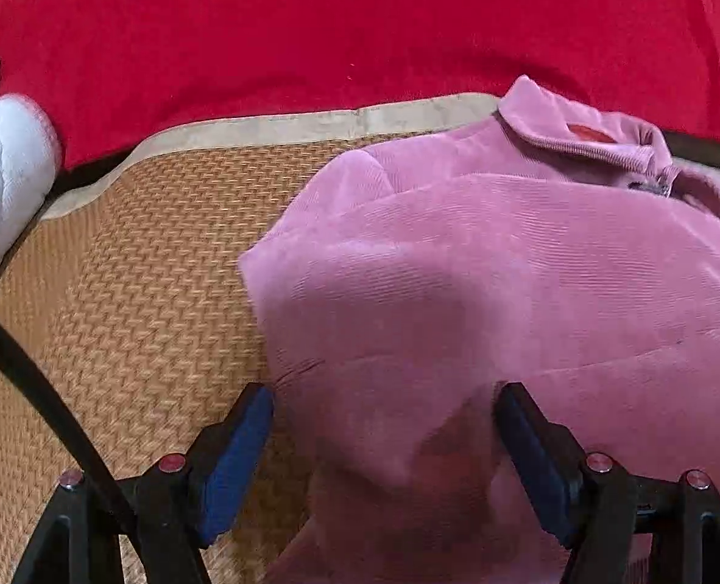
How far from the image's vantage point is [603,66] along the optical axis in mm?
268

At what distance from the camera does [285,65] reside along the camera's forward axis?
0.28 m

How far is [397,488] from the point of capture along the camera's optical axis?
0.343ft

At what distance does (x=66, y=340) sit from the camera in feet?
0.56

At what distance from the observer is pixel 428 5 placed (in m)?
0.25

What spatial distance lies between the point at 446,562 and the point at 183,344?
0.15m

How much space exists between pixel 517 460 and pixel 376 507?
0.05m

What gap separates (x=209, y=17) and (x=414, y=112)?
20.8 centimetres

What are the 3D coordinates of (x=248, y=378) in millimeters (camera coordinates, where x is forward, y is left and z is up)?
(154, 49, -37)

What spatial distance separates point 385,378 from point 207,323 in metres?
0.10

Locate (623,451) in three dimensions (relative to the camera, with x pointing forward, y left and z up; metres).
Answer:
(0.096, -0.090, -0.056)

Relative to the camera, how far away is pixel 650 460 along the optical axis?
0.09 metres

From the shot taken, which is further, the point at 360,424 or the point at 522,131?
the point at 522,131

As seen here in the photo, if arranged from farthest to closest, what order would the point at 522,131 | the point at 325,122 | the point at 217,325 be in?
the point at 325,122, the point at 522,131, the point at 217,325

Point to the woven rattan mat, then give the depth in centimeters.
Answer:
[128,310], 18.0 centimeters

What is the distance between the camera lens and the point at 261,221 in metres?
0.21

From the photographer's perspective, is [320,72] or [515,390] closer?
[515,390]

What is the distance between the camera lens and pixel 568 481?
6.4cm
